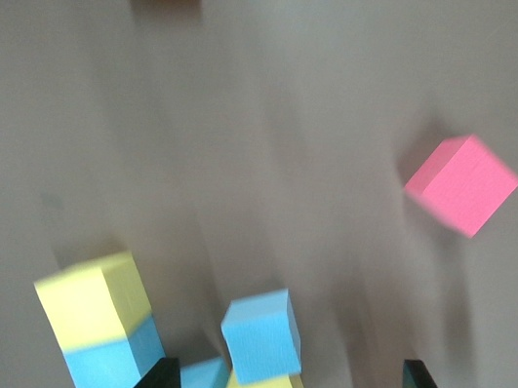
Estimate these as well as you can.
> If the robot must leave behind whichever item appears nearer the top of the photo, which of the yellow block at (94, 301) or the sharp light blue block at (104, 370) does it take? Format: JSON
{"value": "the sharp light blue block"}
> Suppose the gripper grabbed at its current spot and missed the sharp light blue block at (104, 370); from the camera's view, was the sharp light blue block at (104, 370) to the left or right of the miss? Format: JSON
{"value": "left"}
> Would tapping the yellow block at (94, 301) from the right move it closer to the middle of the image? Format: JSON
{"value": "no"}
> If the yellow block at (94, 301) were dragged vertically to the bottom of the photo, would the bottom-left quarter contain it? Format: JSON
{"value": "yes"}
